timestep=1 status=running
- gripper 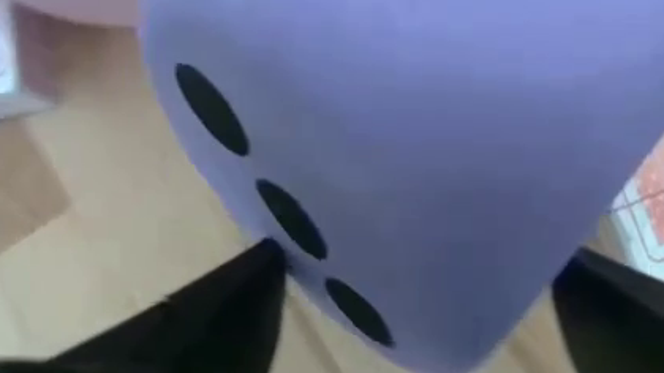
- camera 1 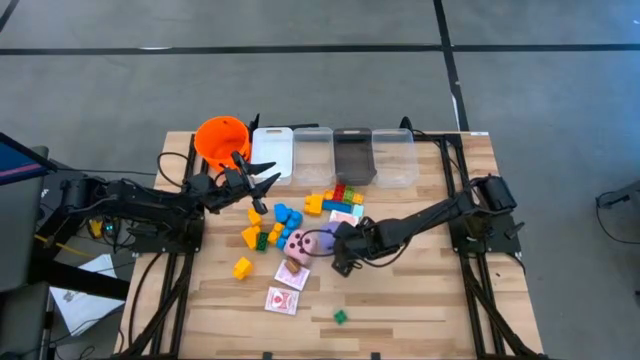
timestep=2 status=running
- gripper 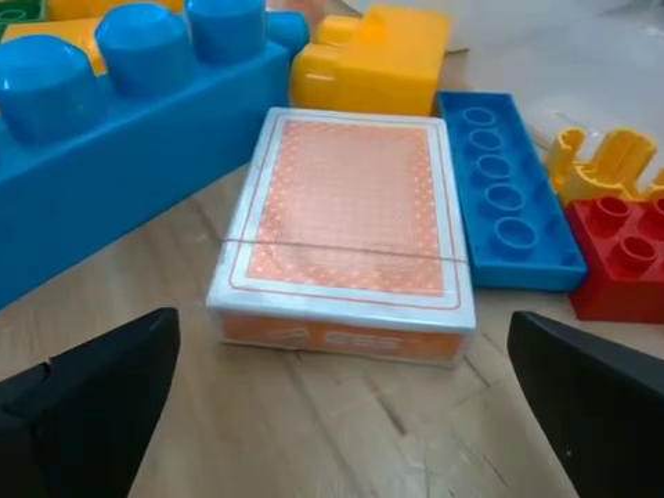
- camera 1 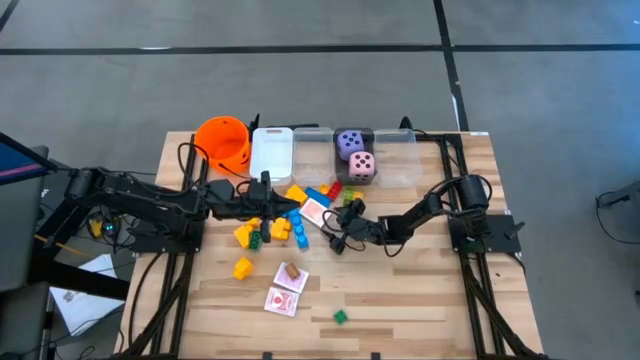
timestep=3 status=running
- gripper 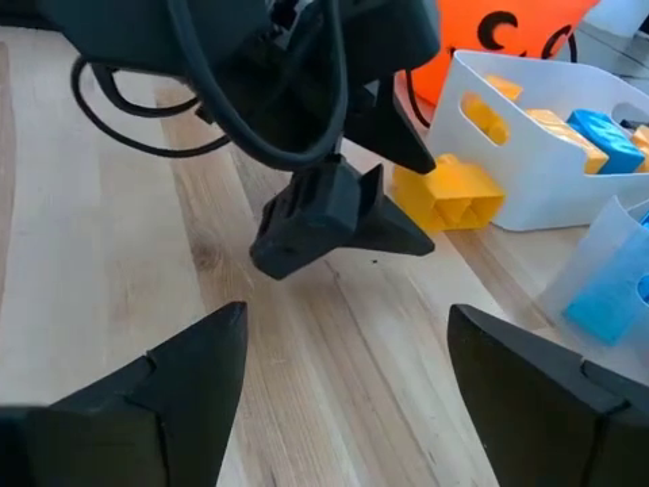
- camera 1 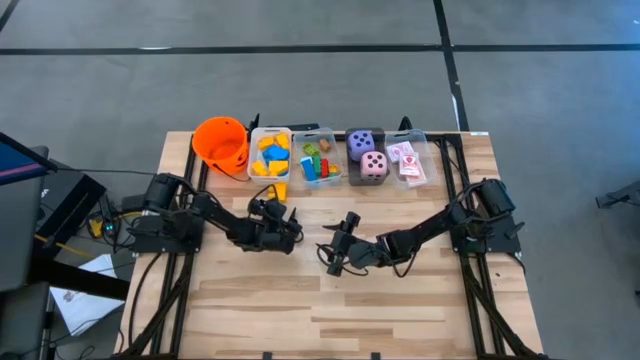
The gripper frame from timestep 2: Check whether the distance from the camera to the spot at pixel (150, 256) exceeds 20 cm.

no

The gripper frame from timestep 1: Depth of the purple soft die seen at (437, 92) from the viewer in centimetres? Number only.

5.7

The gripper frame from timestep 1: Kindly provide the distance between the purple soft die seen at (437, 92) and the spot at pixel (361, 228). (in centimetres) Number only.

2.7

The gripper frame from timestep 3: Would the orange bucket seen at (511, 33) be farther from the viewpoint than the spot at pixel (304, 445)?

yes

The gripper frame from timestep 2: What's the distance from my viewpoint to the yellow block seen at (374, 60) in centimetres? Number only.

17.3

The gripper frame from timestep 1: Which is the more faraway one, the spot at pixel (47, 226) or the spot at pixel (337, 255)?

spot at pixel (47, 226)

